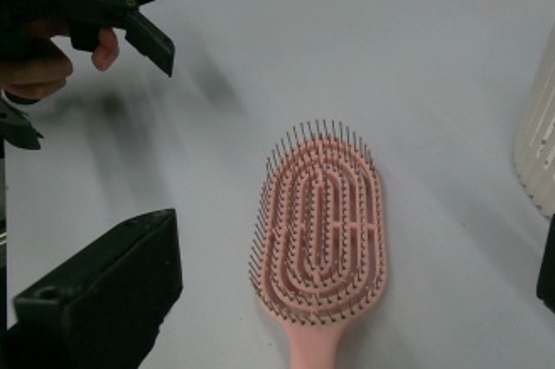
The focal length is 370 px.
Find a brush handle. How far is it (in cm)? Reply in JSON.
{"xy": [312, 341], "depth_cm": 16.6}
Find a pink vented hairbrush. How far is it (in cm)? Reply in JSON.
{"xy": [317, 265], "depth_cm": 19.4}
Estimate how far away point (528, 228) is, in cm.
20.3
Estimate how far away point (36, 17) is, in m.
0.221
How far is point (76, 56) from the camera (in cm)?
36.9
